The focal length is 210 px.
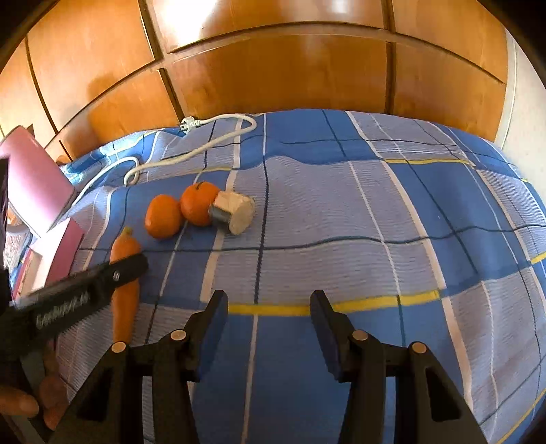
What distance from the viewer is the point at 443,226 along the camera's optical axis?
0.13 metres

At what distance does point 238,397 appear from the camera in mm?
93

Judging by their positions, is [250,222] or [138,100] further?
[138,100]

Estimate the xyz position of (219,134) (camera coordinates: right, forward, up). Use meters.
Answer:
(-0.068, 0.259, 0.142)

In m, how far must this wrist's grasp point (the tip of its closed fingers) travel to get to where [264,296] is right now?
0.004

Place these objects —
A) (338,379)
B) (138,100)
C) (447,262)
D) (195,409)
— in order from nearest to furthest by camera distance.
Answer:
(338,379)
(195,409)
(447,262)
(138,100)

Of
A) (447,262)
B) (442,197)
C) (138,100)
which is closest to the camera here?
(447,262)

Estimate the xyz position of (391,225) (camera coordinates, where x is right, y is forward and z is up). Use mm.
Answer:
(98, 147, 10)

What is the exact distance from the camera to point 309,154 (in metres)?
0.22

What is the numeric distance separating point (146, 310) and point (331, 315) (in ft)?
0.44

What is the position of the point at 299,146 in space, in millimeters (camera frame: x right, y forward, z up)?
(37, 230, 109)

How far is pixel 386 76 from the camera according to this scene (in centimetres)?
23.7

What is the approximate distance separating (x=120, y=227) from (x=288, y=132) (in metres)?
0.24

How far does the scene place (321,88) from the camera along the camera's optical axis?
0.28m

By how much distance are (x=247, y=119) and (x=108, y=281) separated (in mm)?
257

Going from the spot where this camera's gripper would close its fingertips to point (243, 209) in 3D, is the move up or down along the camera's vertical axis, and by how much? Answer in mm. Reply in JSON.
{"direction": "up", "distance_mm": 58}

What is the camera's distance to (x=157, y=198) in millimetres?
167

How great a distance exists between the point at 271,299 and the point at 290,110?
0.32 meters

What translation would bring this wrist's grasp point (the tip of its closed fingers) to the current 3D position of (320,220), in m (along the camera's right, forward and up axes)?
(0.040, 0.032, 0.050)

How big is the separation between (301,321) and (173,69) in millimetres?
404

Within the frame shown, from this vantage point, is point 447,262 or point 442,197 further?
point 442,197

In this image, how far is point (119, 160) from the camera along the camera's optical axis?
0.31m

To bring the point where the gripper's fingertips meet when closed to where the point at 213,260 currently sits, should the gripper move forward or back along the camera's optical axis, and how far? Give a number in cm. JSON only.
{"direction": "forward", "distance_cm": 2.7}

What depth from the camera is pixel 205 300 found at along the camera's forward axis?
136 mm

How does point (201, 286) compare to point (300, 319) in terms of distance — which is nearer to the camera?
point (300, 319)

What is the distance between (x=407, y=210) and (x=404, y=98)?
0.29 m

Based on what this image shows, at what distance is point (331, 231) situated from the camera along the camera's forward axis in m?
0.15
